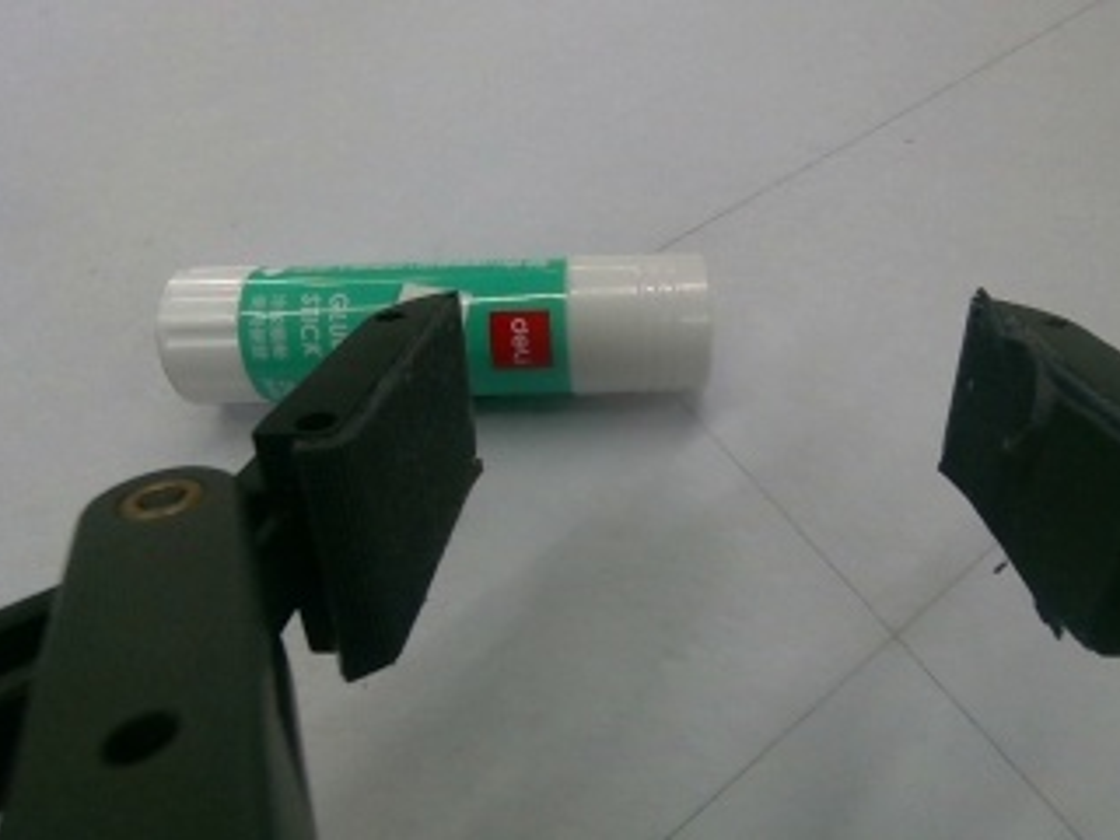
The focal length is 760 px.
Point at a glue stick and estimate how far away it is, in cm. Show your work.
Location: (586, 323)
Endpoints: (158, 334), (708, 322)
Apparent size = √((708 − 158)² + (334 − 322)²) = 550 px
Actual size ≈ 9.8 cm
Depth = focal length × actual size / apparent size = 760 × 9.8 / 550 = 13.5 cm
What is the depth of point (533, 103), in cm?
19.9
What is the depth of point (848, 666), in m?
0.129
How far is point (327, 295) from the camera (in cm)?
13.5
